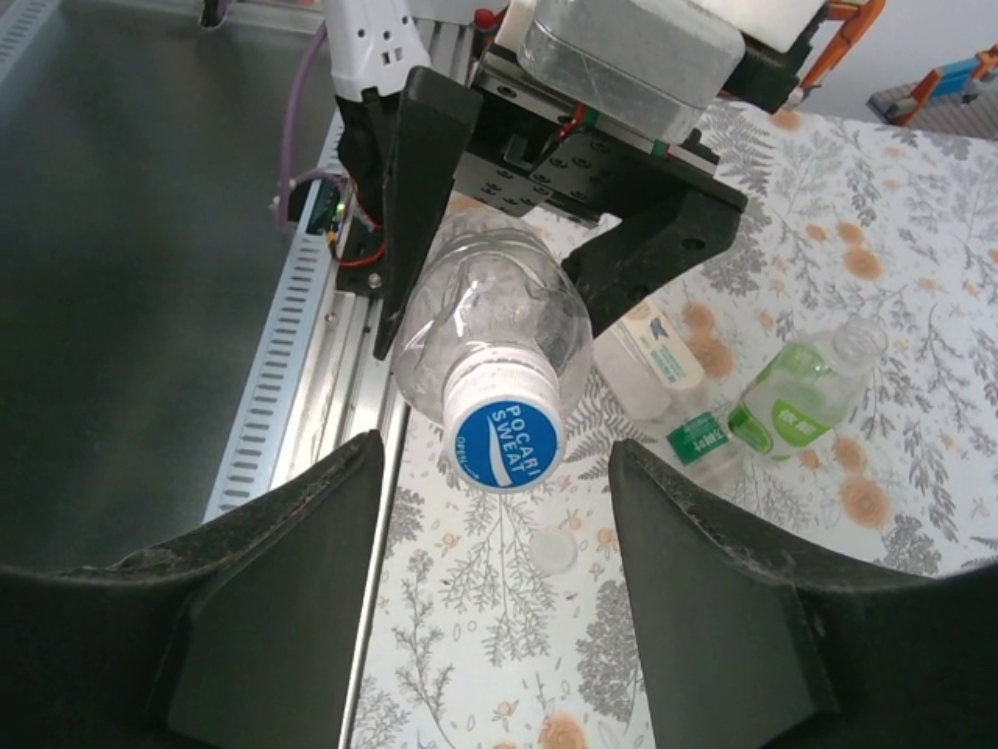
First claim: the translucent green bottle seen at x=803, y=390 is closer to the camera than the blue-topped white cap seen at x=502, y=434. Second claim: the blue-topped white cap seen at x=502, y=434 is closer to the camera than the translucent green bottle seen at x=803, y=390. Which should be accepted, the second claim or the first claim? The second claim.
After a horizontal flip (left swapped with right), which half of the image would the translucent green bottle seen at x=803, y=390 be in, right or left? Left.
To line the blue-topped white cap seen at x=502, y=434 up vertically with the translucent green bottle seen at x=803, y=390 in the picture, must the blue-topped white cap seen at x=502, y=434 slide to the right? Yes.
